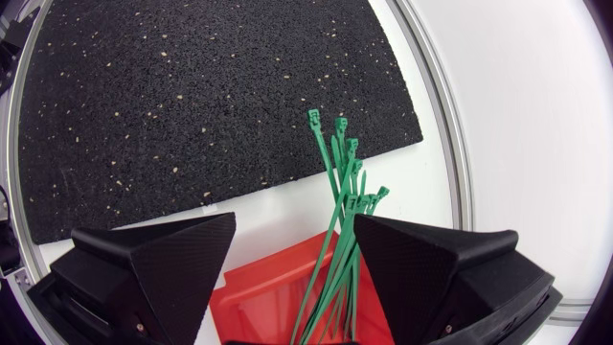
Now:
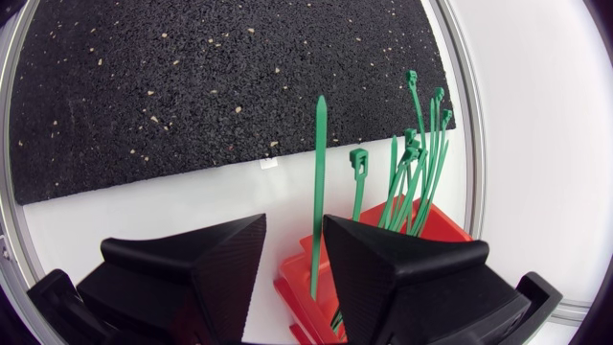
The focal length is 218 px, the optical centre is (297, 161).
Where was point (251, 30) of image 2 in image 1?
[180, 97]
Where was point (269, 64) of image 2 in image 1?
[196, 126]
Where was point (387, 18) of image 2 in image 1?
[325, 42]
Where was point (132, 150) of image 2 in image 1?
[108, 206]
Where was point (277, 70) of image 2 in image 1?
[203, 130]
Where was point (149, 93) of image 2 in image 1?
[113, 163]
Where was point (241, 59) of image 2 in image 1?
[174, 126]
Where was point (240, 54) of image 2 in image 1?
[172, 121]
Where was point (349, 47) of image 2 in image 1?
[275, 88]
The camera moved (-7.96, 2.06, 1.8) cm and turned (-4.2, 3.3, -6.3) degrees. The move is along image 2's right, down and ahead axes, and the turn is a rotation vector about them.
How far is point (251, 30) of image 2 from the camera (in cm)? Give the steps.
In image 1: (180, 97)
Lens distortion: too large to triangulate
Estimated depth ≈ 15.7 cm
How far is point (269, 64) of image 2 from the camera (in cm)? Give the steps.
In image 1: (196, 126)
Lens distortion: too large to triangulate
Estimated depth ≈ 16.5 cm
